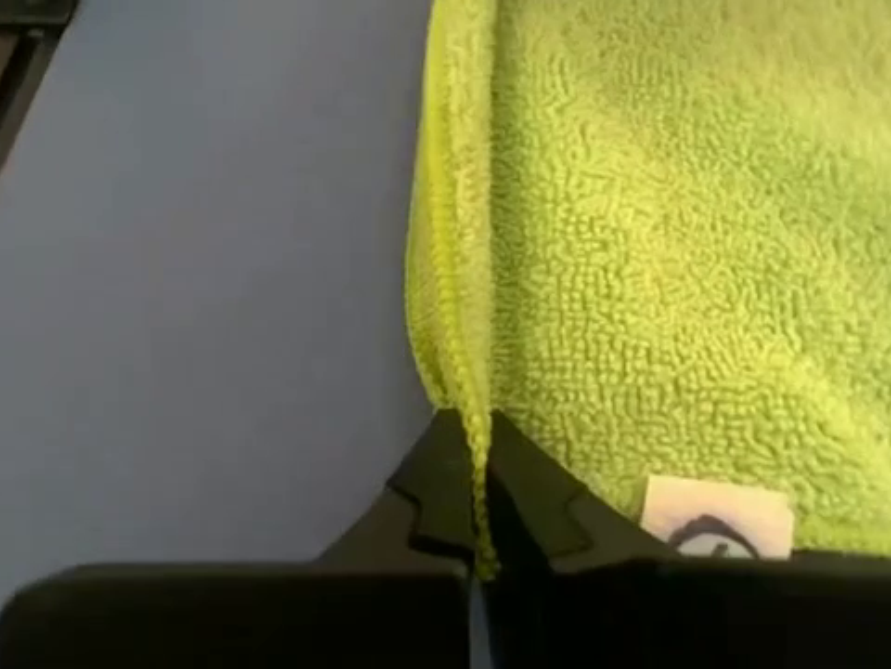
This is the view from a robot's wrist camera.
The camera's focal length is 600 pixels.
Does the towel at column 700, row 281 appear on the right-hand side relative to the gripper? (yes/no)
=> Yes
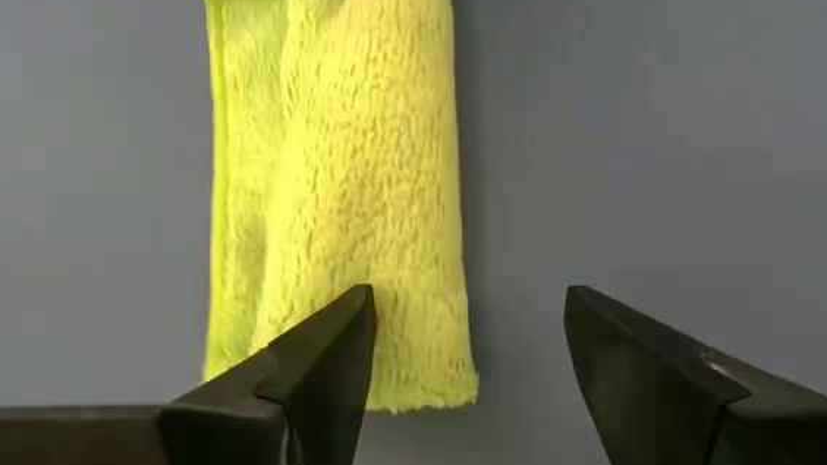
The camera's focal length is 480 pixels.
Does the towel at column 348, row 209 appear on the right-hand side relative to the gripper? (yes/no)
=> No
